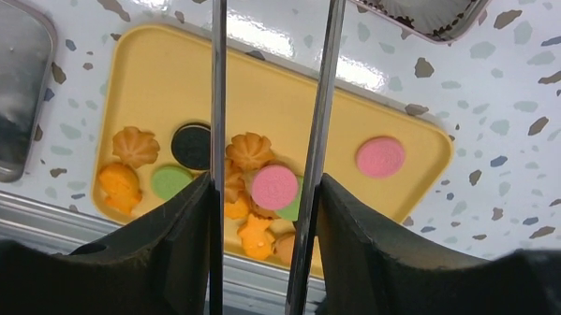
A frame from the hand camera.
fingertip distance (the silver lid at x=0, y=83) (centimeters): 29.0
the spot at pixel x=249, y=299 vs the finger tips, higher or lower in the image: lower
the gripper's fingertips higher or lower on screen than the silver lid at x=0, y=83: lower
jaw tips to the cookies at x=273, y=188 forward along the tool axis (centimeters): 10.1
